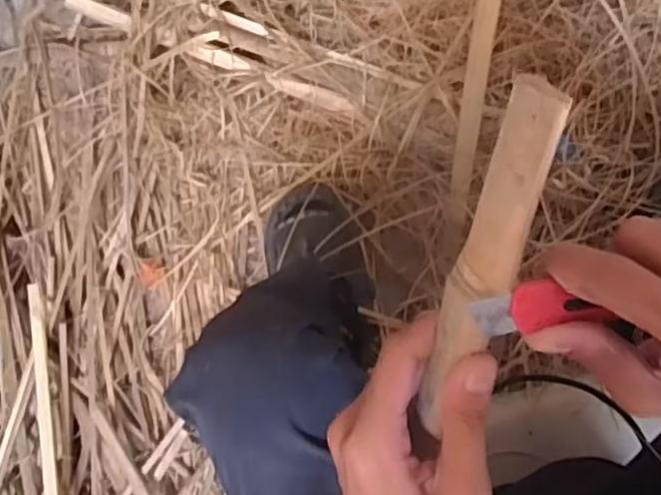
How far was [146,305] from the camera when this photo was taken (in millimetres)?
1043

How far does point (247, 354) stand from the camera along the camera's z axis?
429 millimetres

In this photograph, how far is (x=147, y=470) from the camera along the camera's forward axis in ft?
3.134

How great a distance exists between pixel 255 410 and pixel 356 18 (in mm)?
674

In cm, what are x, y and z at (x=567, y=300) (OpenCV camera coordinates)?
(10.1, 2.2, 28.1)

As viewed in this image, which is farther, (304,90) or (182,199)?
(182,199)

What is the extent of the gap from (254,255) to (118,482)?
37.2cm

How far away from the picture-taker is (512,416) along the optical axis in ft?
2.225

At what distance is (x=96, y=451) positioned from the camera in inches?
38.42

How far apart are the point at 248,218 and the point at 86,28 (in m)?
0.432

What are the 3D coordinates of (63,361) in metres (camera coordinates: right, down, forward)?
(-0.385, 0.165, 1.000)

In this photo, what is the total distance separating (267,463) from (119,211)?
72.3 centimetres

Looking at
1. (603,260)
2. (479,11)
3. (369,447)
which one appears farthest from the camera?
(479,11)

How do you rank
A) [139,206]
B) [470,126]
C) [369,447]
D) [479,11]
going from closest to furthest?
[369,447] < [479,11] < [470,126] < [139,206]

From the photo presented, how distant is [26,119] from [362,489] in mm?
999

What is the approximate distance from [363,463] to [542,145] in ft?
0.525

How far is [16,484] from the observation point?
0.973 meters

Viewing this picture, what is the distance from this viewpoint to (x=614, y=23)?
783mm

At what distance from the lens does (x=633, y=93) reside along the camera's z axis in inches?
31.25

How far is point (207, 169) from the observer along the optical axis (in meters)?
1.053

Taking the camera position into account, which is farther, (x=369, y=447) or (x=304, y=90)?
(x=304, y=90)

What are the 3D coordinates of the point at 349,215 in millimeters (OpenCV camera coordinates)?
(26, -43, 922)

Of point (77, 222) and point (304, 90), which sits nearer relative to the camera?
point (304, 90)
